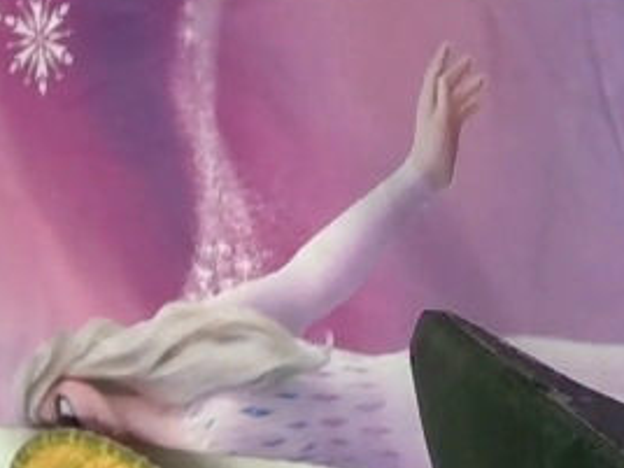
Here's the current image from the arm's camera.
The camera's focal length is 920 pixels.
Need the camera-distance difference: the spot at (29, 1) minus the spot at (580, 199). No need to be exact. Answer: approximately 83 millimetres
Which is farther from the spot the photo was taken from, the spot at (520, 427) or the spot at (543, 59)? Answer: the spot at (543, 59)
Camera distance of the spot at (31, 306)? No need to be exact. Answer: approximately 456 millimetres
Could you check which is nearer to the camera, the spot at (192, 29) or the spot at (136, 410)? Answer: the spot at (192, 29)
How far would I have to move to get from the spot at (520, 427) to the spot at (543, 59) in a straight line? No need to be exact. Answer: approximately 189 millimetres
Can you estimate how far the spot at (580, 199) is from the spot at (136, 410)? No need to be exact. Answer: approximately 240 millimetres
